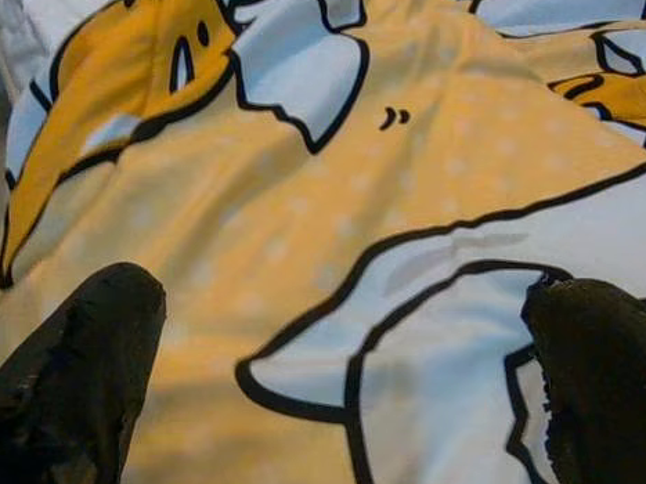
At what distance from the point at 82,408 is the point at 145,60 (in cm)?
22.3

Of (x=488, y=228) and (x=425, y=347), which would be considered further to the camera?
(x=488, y=228)

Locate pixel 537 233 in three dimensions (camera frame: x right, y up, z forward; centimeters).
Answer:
(8.8, 0.4, 23.2)

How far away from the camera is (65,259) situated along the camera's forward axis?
211 mm

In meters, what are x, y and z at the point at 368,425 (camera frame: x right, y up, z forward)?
(0.014, -0.057, 0.173)

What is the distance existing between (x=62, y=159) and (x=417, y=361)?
0.170 m

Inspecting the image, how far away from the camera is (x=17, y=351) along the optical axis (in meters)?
0.068

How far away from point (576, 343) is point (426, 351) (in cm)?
10.5

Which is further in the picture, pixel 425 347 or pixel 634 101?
pixel 634 101

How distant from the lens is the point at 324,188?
9.61 inches

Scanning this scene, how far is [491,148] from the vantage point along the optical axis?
27.6 cm

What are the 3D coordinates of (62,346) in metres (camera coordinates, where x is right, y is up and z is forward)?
(-0.033, -0.013, 0.068)

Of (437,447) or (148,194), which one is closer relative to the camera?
(437,447)

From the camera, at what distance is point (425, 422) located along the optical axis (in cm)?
17.3

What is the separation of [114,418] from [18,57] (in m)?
0.512

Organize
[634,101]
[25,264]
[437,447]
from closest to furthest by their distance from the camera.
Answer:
[437,447], [25,264], [634,101]

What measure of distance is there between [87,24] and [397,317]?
204 millimetres

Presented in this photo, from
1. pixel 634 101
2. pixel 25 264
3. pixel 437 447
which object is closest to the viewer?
pixel 437 447

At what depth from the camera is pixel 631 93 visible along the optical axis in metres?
0.314

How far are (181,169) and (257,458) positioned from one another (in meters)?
0.121

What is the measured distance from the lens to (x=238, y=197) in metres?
0.230

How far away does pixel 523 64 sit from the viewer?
0.333 m

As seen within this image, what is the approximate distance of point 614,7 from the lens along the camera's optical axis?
39.7cm
